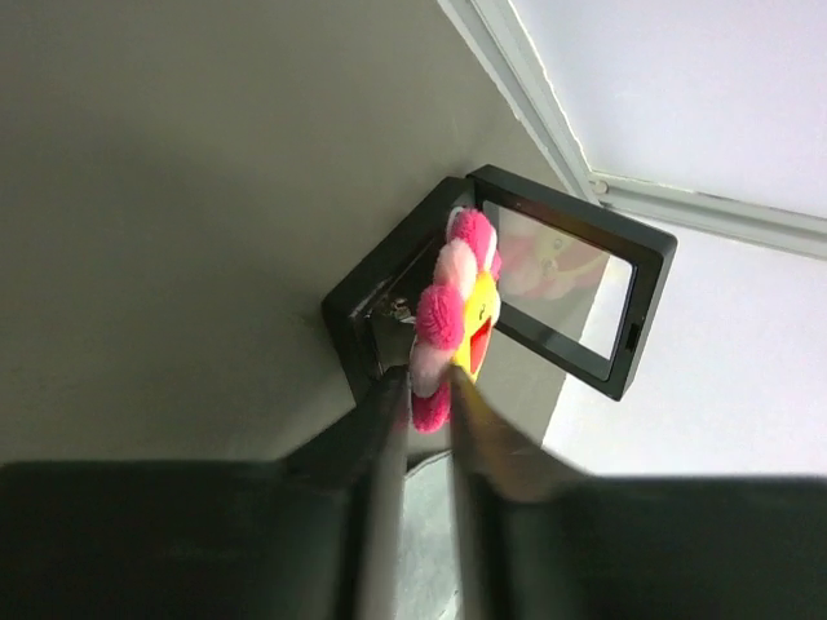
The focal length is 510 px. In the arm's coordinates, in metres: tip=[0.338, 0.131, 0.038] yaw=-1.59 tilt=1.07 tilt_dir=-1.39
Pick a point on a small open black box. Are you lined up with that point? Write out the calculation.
Small open black box: at (653, 297)
Spot straight below the gripper: (365, 352)
Offset right in the image ≈ 0.034 m
Offset up in the image ≈ 0.026 m
Image right, in the arm's axes = (cos(yaw), sin(yaw)) = (cos(-1.59), sin(-1.59)) = (-0.019, -1.000)
Image up, in the arm's axes = (-sin(yaw), cos(yaw)) = (1.000, -0.019)
Move = offset right * image right + offset up * image up = 0.034 * (-0.019, -1.000) + 0.026 * (1.000, -0.019) = (0.025, -0.034) m
Goal = tip + move = (0.338, 0.131) + (0.025, -0.034) = (0.363, 0.097) m
Length of the move = sqrt(0.025^2 + (-0.034)^2) = 0.042 m
Lined up (within 0.02 m)? 0.042 >= 0.02, so no
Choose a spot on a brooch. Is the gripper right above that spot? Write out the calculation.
Brooch: at (452, 311)
Spot straight below the gripper: (365, 352)
Offset right in the image ≈ 0.001 m
Offset up in the image ≈ 0.027 m
Image right, in the arm's axes = (cos(yaw), sin(yaw)) = (cos(-1.59), sin(-1.59)) = (-0.019, -1.000)
Image up, in the arm's axes = (-sin(yaw), cos(yaw)) = (1.000, -0.019)
Move = offset right * image right + offset up * image up = 0.001 * (-0.019, -1.000) + 0.027 * (1.000, -0.019) = (0.027, -0.002) m
Goal = tip + move = (0.338, 0.131) + (0.027, -0.002) = (0.365, 0.129) m
Length of the move = sqrt(0.027^2 + (-0.002)^2) = 0.027 m
Lined up (within 0.02 m)? 0.027 >= 0.02, so no
